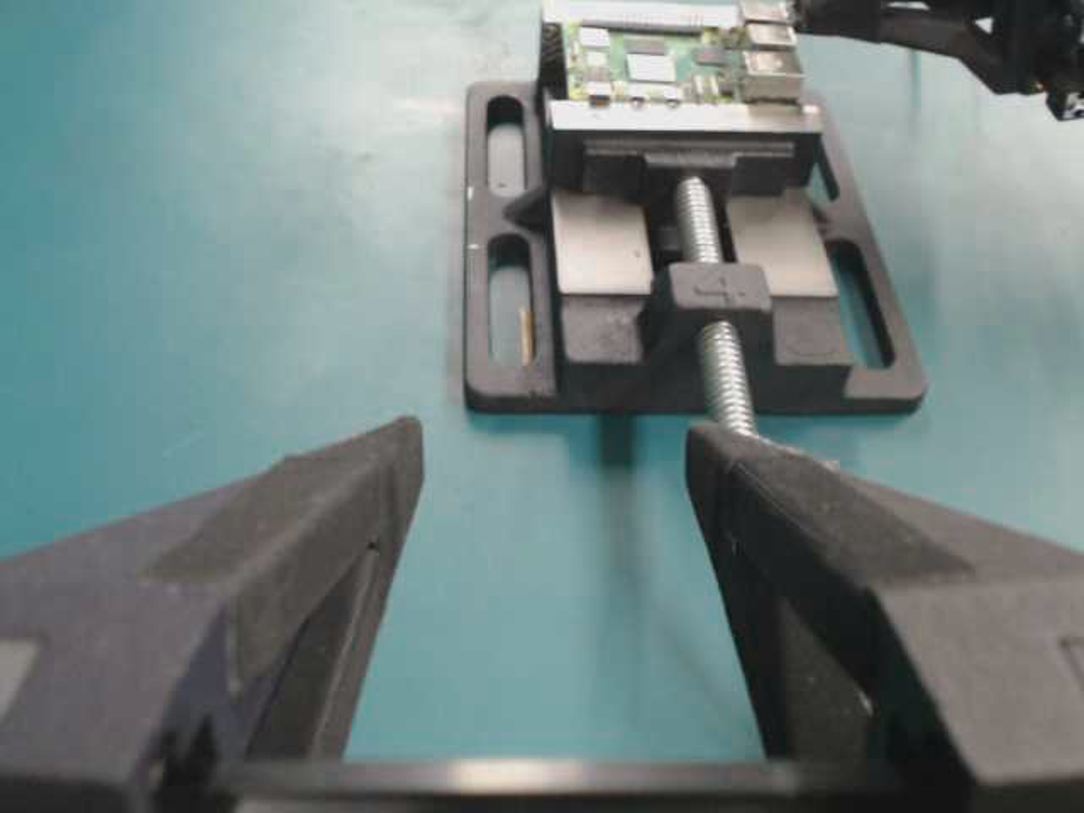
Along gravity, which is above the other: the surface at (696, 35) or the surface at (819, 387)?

surface at (696, 35)

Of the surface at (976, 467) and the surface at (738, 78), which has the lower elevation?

surface at (976, 467)

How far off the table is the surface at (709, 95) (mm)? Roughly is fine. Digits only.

57

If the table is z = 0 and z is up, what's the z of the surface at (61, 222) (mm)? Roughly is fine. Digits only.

0

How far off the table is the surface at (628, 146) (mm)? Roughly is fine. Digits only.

52

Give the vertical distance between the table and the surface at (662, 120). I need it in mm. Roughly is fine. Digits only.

58

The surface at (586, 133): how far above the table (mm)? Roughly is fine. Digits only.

55

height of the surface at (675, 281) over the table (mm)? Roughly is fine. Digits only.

59

